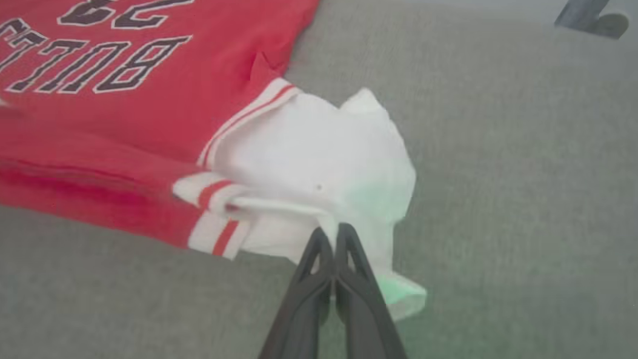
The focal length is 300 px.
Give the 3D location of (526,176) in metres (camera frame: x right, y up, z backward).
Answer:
(0.135, 0.002, -0.189)

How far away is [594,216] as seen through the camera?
0.578ft

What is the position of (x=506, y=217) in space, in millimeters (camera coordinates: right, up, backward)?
(113, -23, -176)

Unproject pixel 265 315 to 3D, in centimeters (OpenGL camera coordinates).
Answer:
(-2.8, -7.0, -15.4)

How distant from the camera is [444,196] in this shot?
7.24 inches

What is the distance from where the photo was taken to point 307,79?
0.233m

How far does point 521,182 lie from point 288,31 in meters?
0.202

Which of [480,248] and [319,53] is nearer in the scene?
[480,248]

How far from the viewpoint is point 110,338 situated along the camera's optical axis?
152 mm

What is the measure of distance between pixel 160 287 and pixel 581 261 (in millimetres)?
236

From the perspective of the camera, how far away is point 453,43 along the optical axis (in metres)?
0.246

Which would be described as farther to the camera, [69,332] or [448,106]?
[448,106]

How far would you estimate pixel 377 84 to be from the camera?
0.228 meters

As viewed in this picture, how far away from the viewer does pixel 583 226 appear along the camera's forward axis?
0.173 m

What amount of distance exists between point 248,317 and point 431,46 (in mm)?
240

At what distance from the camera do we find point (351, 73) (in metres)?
0.234

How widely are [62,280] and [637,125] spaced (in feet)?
1.277

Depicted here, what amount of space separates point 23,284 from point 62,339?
4.3cm

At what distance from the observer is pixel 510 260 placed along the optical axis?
16.5 centimetres

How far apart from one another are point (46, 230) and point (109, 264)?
0.050m
